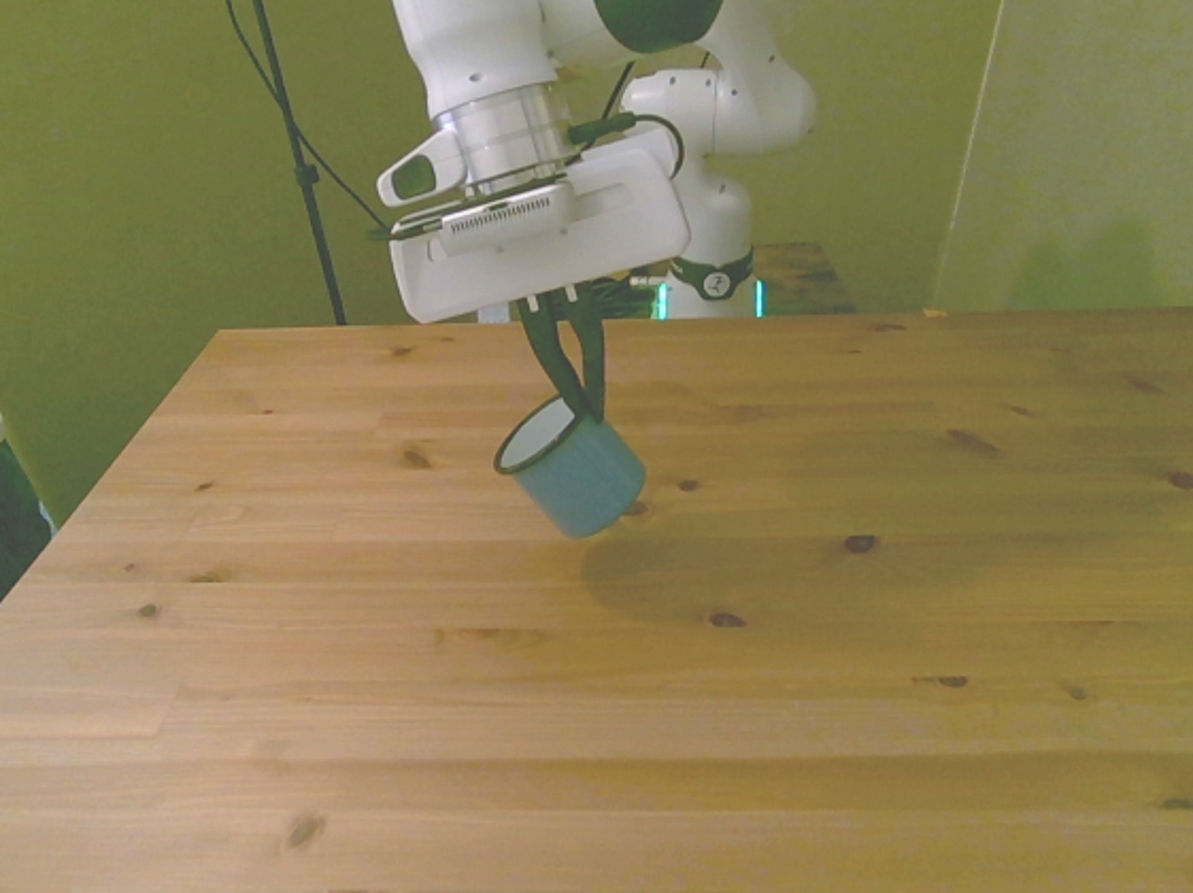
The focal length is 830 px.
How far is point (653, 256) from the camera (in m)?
0.53
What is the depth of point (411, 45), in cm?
50.8
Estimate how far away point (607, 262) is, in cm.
53.9
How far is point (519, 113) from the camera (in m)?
0.50
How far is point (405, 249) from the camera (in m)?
0.55
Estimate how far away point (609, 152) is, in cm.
52.0
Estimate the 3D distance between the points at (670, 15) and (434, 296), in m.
0.23
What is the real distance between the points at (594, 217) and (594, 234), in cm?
1.1
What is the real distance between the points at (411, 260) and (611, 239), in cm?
13.6
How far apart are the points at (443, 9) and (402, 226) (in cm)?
13.5
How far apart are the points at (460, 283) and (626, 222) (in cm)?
12.0
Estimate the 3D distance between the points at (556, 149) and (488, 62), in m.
0.06
